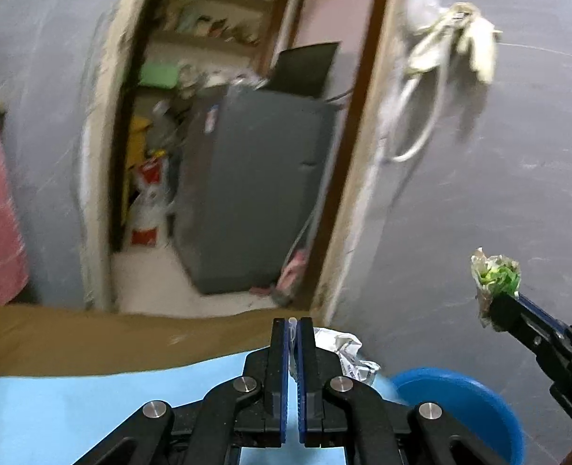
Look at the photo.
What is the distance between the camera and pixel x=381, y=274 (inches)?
35.6 in from the camera.
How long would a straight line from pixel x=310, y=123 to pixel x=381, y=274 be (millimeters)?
The distance is about 633 mm.
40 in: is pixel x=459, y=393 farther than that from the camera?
No
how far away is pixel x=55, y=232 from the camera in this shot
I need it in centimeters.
Around 48.4 cm.
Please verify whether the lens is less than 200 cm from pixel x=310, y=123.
Yes
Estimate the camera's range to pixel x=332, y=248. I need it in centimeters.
That's 92.2 cm.
